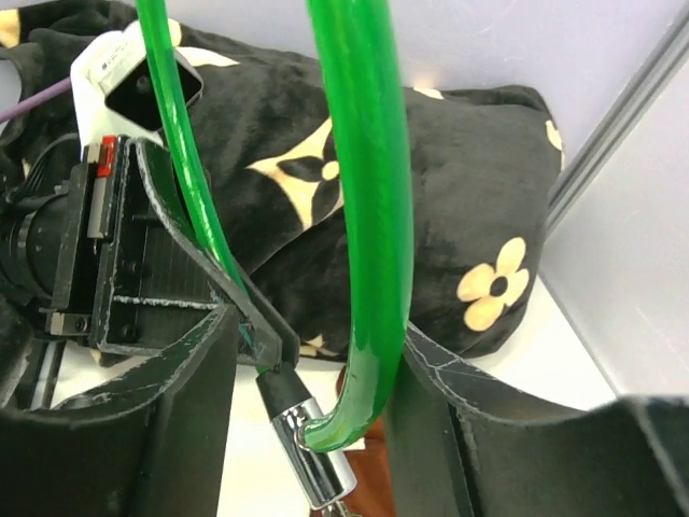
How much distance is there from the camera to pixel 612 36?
2.024 feet

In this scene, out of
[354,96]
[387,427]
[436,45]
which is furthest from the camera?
[436,45]

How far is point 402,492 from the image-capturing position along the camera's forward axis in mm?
106

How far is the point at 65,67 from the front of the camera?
0.418 m

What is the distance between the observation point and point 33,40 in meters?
0.428

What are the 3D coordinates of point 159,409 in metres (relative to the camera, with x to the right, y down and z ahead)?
(-0.029, 0.024, 0.070)

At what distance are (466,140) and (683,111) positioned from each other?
33.4 centimetres

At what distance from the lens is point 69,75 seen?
1.373 ft

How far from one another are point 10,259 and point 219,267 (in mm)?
120

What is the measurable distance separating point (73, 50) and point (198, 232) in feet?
1.099

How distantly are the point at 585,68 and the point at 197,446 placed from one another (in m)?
0.716

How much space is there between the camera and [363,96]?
0.200 ft

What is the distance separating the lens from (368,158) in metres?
0.065

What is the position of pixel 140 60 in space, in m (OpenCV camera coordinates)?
(-0.099, -0.096, 0.217)

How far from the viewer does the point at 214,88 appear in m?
0.431

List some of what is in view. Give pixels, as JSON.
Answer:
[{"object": "cable", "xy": [362, 214]}]

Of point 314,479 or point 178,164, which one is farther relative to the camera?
point 178,164

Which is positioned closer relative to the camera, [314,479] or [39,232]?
[314,479]
